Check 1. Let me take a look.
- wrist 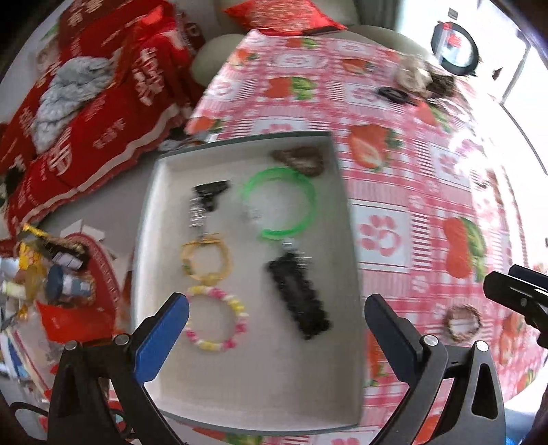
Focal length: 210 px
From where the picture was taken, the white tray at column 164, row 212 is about 9.2 inches away.
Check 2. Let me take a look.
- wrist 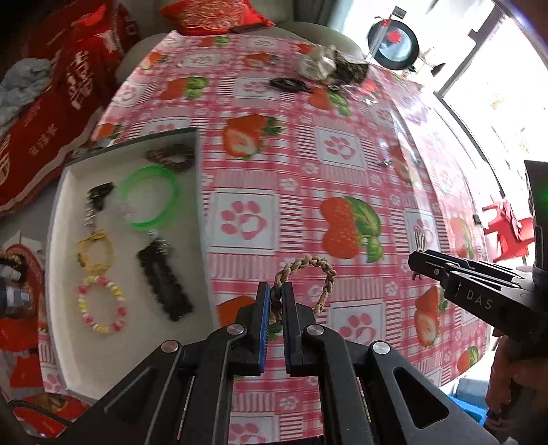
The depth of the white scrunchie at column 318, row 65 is 12.0 inches.
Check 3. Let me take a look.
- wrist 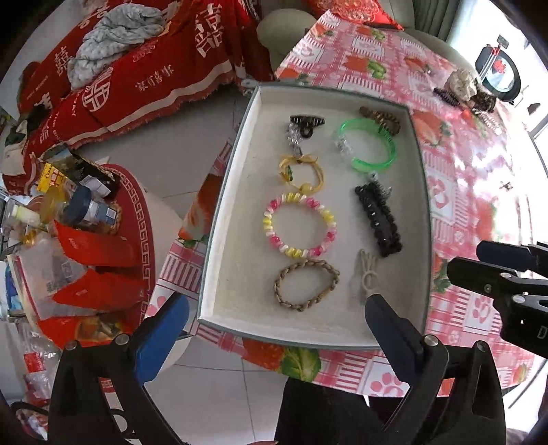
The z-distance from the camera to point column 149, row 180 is 35.1 inches.
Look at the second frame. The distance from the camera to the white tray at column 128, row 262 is 7.2 inches.
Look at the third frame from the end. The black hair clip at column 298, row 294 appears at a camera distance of 7.1 inches.
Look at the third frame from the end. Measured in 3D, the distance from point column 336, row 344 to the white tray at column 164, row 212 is 9.4 inches.
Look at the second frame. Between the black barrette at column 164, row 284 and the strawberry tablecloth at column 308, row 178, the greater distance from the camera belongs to the strawberry tablecloth.
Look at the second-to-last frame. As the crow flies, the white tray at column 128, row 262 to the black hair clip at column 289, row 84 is 14.3 inches.
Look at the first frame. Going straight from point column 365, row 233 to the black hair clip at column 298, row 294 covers 3.7 inches.
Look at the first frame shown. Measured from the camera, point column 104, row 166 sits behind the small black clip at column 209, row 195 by 23.9 inches.
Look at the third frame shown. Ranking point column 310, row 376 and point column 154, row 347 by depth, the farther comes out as point column 310, row 376.
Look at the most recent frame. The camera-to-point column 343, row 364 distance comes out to 7.0 inches.
